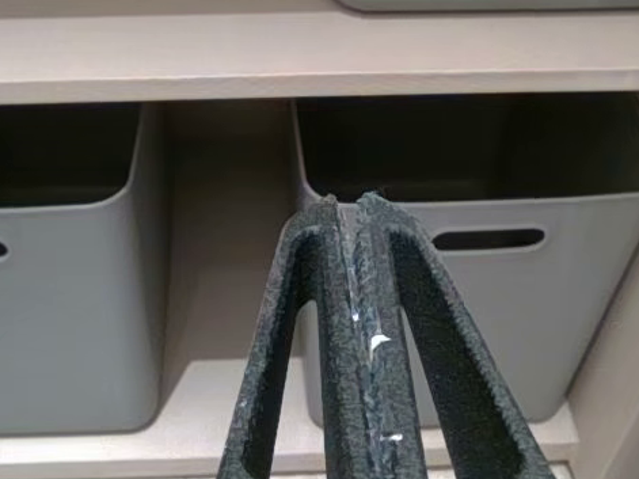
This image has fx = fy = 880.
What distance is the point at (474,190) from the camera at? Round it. 92 cm
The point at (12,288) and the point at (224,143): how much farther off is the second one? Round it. 43 cm
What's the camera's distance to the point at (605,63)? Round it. 52 cm
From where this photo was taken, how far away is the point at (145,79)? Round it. 50 cm
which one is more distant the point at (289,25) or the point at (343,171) the point at (343,171)
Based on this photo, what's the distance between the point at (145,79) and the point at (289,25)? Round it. 10 cm
